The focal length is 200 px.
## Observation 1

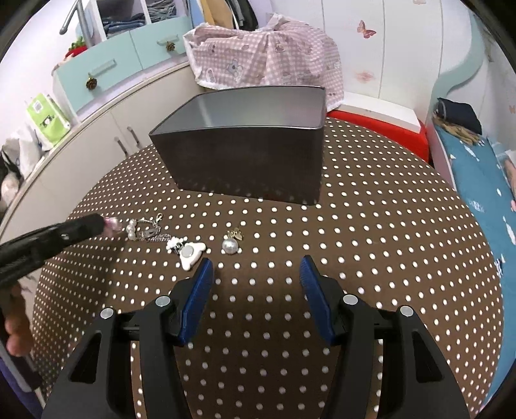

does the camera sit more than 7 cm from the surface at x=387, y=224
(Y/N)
Y
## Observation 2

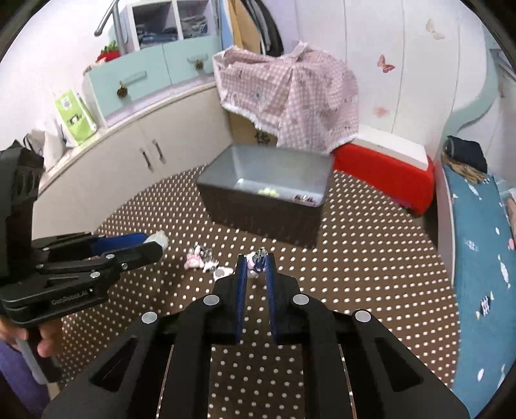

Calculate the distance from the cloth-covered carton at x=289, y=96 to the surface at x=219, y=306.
80.6 cm
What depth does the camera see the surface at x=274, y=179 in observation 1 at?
14.7 cm
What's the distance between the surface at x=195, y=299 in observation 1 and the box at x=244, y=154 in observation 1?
9.9 cm
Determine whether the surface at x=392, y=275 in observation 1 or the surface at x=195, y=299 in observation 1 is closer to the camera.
The surface at x=195, y=299 in observation 1
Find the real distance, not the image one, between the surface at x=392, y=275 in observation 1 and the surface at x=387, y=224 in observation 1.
4.4 cm
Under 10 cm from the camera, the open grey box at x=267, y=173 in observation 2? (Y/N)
N
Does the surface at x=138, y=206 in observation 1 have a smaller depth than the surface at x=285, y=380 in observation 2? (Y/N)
N
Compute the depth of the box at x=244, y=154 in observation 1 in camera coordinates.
13.6 cm
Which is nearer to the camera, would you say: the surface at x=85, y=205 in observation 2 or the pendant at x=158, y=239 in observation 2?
The pendant at x=158, y=239 in observation 2
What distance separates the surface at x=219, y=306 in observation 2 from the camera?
7.5 cm
